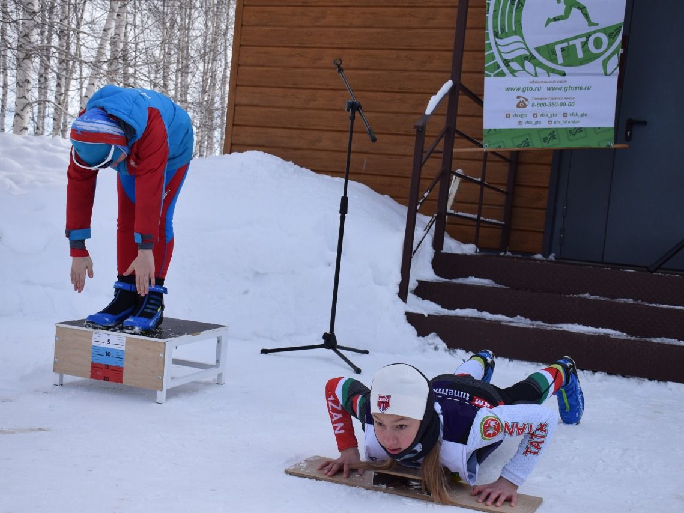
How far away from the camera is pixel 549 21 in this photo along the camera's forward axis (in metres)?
4.90

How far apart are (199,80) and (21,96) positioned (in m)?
8.95

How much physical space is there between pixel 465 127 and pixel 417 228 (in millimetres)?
1296

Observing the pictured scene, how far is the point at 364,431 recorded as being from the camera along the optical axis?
205 centimetres

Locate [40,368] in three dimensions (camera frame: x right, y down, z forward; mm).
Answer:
(-1370, 509, 3200)

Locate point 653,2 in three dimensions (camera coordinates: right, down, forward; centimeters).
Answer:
(237, -193, 530)

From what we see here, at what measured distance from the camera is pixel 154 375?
2.77 meters

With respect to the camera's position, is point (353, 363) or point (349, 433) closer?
point (349, 433)

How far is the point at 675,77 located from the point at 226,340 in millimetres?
4031

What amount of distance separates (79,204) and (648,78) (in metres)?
4.35

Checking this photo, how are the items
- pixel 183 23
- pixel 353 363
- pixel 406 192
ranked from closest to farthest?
1. pixel 353 363
2. pixel 406 192
3. pixel 183 23

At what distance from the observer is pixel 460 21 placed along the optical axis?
4.64 meters

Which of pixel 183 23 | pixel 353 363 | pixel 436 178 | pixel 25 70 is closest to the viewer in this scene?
pixel 353 363

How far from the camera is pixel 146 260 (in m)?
2.61

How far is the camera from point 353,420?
281 cm

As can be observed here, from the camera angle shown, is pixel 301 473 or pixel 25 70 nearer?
pixel 301 473

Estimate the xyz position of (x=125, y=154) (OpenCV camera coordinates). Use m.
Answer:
(-0.81, -0.38, 2.64)

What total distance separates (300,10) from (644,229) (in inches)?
138

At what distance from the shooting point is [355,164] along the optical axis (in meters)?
6.17

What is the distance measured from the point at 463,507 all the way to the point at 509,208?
396 cm

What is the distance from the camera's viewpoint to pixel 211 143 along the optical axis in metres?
18.9

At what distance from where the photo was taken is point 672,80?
5233mm

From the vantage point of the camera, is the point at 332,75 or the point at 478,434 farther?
the point at 332,75
